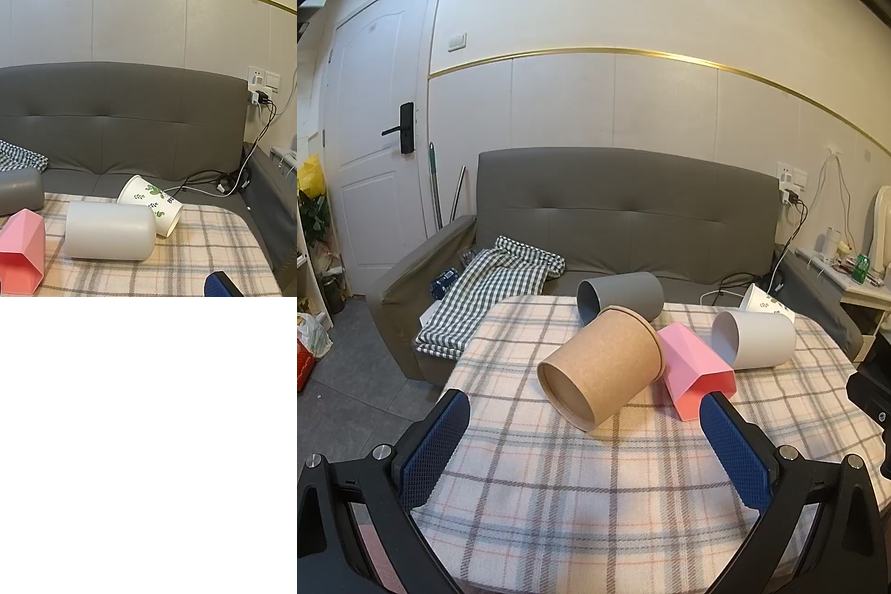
1. Give me the depth of the plain white cup at (110, 231).
Options: 10.0 inches | 6.3 inches | 2.4 inches | 3.9 inches
10.0 inches
2. Distance of the grey sofa at (112, 124) from the lens?
Options: 37.9 inches | 62.1 inches
37.9 inches
3. Is the separation between the pink faceted cup at (18, 253) and the camera under 3.1 inches?
Options: No | Yes
No
4. Which is more close to camera, point (43, 150) or the grey cup at (11, 191)?
Options: the grey cup at (11, 191) | point (43, 150)
the grey cup at (11, 191)
5. What distance separates point (45, 26) from the camera?
Options: 37.5 inches | 17.2 inches
37.5 inches
6. I need the actual distance from the grey sofa at (112, 124) to the plain white cup at (110, 231), not the on-screen one.
Options: 53.3 inches | 29.1 inches
29.1 inches
